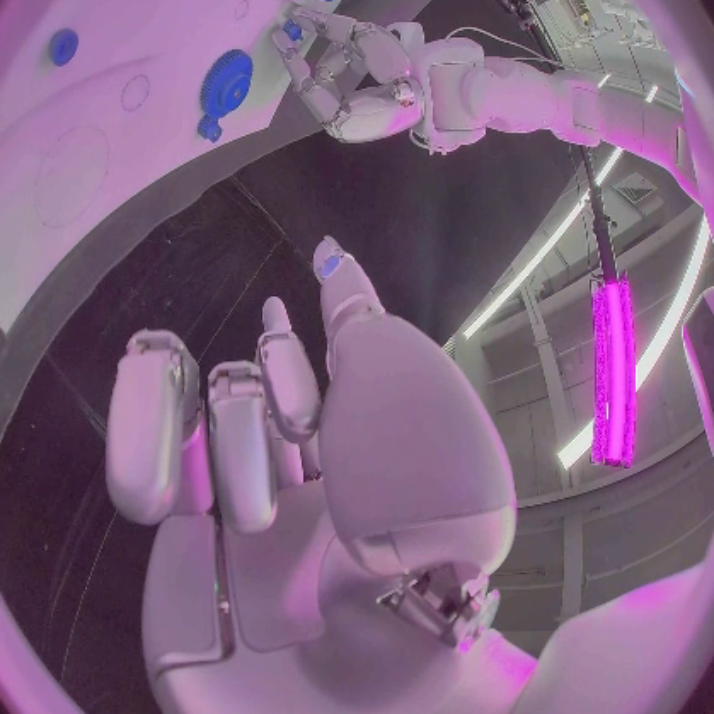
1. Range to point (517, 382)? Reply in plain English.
Measured from the camera, point (517, 382) is 2515 mm away.
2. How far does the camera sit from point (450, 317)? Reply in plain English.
Along the camera's viewing axis, point (450, 317) is 1224 mm out.
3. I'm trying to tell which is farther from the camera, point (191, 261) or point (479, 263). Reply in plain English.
Between point (479, 263) and point (191, 261), the one that lies farther from the camera is point (479, 263).
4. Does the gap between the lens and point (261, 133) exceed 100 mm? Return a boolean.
true
